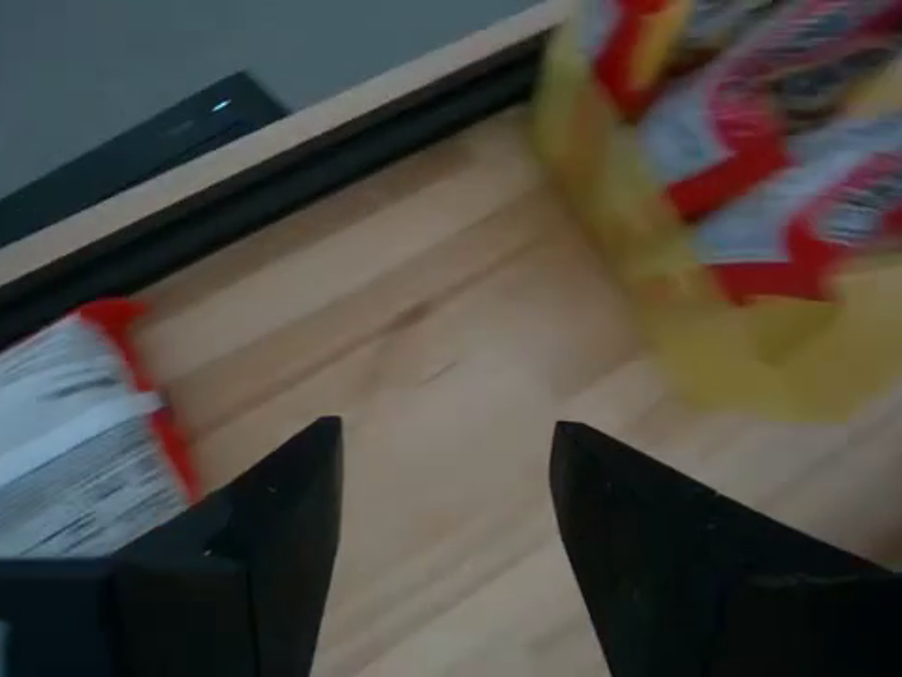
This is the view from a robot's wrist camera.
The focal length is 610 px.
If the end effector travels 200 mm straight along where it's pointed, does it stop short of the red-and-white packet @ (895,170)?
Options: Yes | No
No

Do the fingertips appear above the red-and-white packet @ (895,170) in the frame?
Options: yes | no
no

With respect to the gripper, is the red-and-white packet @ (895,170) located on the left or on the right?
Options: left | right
right

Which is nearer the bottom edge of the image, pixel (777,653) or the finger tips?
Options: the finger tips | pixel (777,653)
pixel (777,653)

